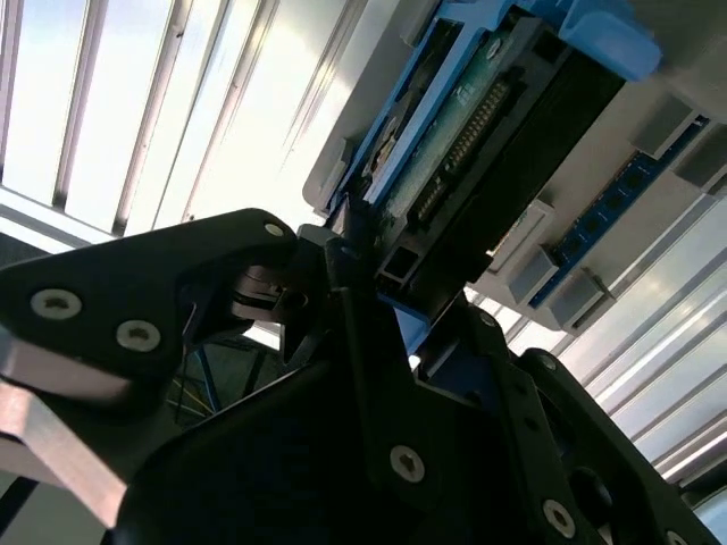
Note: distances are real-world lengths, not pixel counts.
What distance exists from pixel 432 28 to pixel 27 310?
0.18 m

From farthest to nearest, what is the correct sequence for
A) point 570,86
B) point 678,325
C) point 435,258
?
point 678,325 > point 435,258 > point 570,86

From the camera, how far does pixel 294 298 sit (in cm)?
11.5

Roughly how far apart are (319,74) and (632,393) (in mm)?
334

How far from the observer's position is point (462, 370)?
0.11 meters

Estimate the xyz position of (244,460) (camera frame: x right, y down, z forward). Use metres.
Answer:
(-0.017, 0.027, 0.064)

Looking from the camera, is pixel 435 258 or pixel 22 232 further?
pixel 22 232

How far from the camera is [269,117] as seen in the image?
10.25 inches

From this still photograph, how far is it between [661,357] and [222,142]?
1.139 ft

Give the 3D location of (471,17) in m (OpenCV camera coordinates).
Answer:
(0.032, -0.074, 0.130)

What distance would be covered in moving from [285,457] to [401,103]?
6.07 inches

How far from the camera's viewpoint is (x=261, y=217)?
0.11 metres

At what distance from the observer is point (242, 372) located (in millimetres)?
1409

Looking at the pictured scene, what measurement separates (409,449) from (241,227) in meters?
0.06

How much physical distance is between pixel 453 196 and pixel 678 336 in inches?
12.04

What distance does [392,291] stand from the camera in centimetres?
12.2

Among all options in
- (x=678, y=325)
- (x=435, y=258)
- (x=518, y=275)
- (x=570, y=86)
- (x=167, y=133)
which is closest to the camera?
(x=570, y=86)

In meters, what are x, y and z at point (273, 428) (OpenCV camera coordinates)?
(-0.014, 0.025, 0.071)

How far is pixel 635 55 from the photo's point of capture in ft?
0.29

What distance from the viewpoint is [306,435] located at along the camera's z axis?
0.07 metres

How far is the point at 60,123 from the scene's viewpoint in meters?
0.27

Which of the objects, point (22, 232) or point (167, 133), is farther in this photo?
point (22, 232)

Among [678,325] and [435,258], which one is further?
[678,325]
